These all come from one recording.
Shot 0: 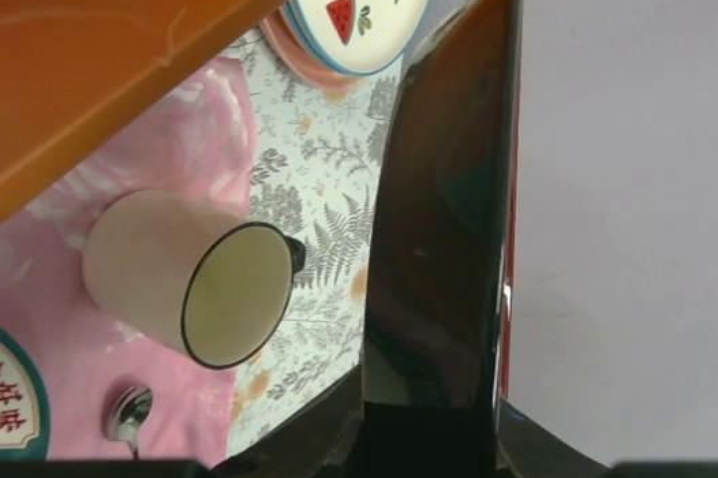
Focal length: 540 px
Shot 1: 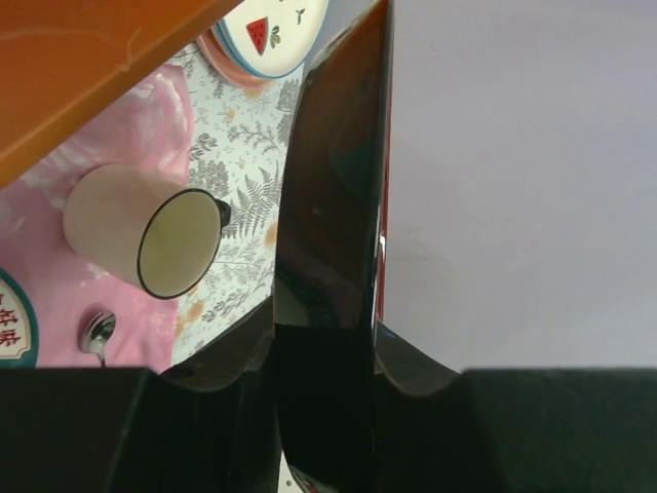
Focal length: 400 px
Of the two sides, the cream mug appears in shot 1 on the left.
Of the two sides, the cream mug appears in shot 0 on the left.
